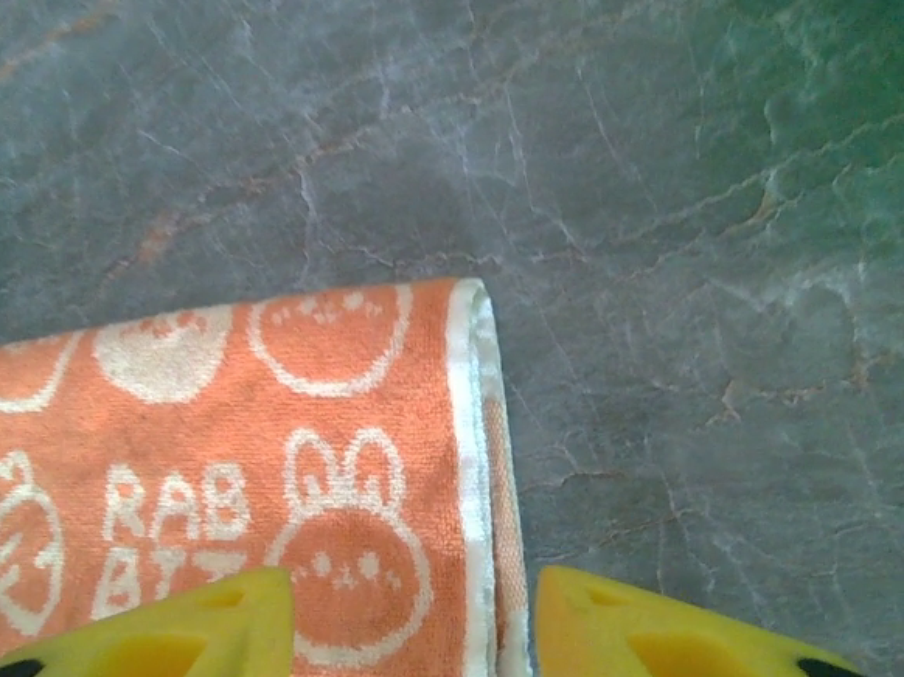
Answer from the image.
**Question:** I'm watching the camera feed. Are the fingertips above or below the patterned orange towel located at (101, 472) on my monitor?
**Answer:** Below.

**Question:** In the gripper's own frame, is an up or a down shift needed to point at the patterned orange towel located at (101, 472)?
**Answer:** Down.

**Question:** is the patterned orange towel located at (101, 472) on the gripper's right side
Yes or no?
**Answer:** No.

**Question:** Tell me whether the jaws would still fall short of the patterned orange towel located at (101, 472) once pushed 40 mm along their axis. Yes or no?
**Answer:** Yes.

